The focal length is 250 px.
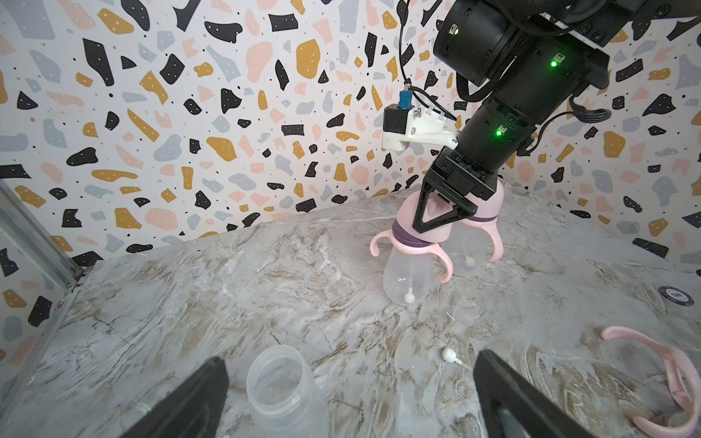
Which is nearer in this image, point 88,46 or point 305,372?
point 305,372

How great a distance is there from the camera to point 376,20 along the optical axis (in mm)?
529

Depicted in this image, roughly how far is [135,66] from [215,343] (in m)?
0.456

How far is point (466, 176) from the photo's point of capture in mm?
254

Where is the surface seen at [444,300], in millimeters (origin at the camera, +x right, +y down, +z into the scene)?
(174, 122, 437)

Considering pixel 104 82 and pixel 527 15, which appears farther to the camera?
pixel 104 82

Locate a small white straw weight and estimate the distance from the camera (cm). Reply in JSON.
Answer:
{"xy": [449, 354], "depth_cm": 35.2}

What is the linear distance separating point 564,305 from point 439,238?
0.284m

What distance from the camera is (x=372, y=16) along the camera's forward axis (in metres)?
0.523

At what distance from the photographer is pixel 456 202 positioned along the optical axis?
0.874 ft

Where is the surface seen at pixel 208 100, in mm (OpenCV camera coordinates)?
(-272, -235, 482)

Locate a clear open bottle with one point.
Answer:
[280, 379]

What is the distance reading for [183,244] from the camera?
22.51 inches

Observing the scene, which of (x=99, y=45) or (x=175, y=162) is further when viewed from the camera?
(x=175, y=162)

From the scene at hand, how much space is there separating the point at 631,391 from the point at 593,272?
229 millimetres

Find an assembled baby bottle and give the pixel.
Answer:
(407,272)

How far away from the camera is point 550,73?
203 millimetres

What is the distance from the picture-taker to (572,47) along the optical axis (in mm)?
193

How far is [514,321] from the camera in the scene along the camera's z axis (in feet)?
1.326

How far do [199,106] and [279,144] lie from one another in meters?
0.168
